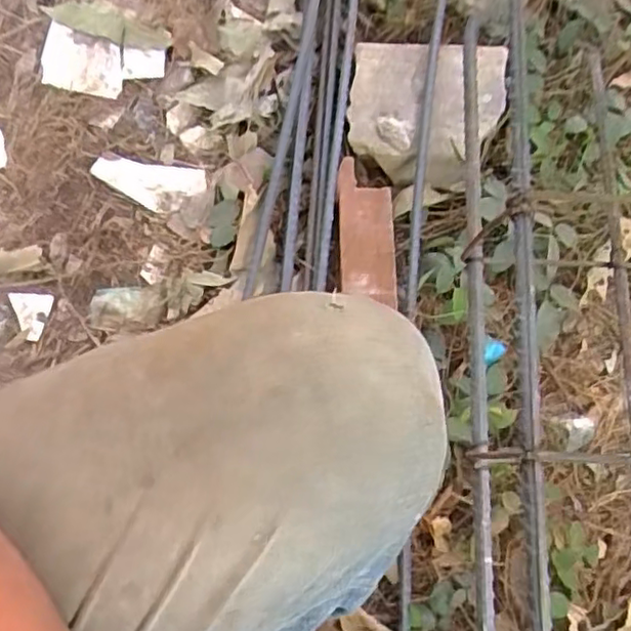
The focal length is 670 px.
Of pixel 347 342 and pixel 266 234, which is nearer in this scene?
pixel 347 342

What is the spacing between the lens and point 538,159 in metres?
0.68

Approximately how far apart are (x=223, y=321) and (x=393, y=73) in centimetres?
55.4

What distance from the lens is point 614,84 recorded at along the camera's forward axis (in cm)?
75.0

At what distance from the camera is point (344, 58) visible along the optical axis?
76.1 centimetres

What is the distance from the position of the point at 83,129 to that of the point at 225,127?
149mm

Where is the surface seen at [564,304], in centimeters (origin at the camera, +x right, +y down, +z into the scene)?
(25.2, -1.1, 68.0)

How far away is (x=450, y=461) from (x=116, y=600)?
43.2 cm

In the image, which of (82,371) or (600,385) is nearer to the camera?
(82,371)

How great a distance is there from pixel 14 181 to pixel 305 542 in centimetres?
59.0

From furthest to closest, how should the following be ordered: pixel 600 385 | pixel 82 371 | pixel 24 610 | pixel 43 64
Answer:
pixel 43 64 → pixel 600 385 → pixel 82 371 → pixel 24 610

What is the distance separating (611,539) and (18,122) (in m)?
0.73

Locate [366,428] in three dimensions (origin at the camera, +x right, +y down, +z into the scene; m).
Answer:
(0.018, 0.041, 0.241)

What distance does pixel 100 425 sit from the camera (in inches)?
10.04

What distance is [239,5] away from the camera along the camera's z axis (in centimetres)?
81.2

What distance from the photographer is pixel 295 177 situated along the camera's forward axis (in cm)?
72.1

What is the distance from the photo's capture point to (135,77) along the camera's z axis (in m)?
0.76

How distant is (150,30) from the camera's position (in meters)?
0.77

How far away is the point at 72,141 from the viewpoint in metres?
0.71

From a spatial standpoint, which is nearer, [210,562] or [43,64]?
[210,562]

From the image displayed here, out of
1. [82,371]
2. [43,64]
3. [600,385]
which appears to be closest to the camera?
[82,371]

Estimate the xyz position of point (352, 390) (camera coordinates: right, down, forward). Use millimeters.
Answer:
(13, 27, 241)

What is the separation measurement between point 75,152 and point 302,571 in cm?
58.5
